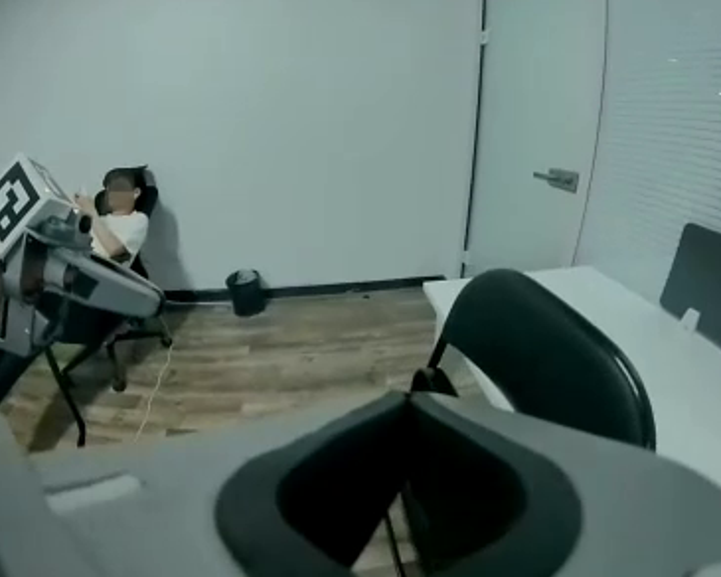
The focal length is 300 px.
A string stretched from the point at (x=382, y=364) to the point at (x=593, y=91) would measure 1.54 m.
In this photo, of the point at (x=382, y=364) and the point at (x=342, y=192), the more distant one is the point at (x=342, y=192).
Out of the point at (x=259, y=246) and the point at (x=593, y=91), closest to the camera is the point at (x=593, y=91).
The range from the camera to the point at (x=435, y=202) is 1.90 m.
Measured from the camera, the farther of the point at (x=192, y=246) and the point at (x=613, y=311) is the point at (x=192, y=246).
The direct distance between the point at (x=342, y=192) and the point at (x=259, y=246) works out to 0.67 m.
